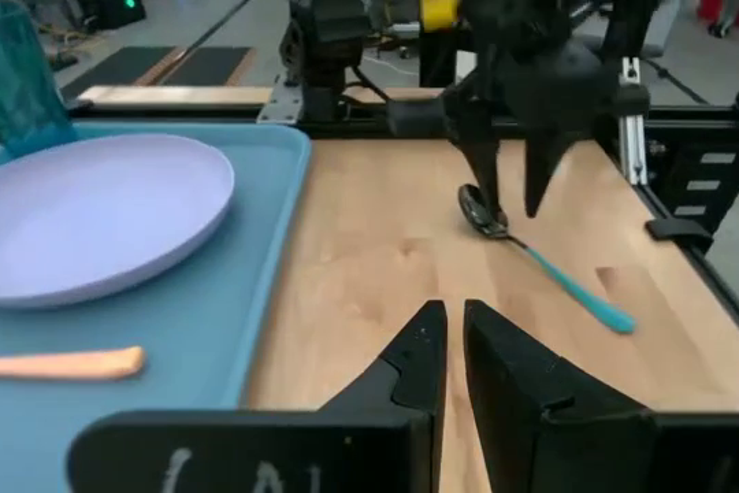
Question: Which way would you flick the light blue handle at column 609, row 315, left or right from the camera's view, to shrink its gap to the orange handle at column 89, row 364?
A: left B: right
Answer: A

Question: If the wrist camera rolled 180 degrees about its lens axis, on which side of the orange handle at column 89, row 364 would the light blue handle at column 609, row 315 appear, right or left?
A: right B: left
Answer: B

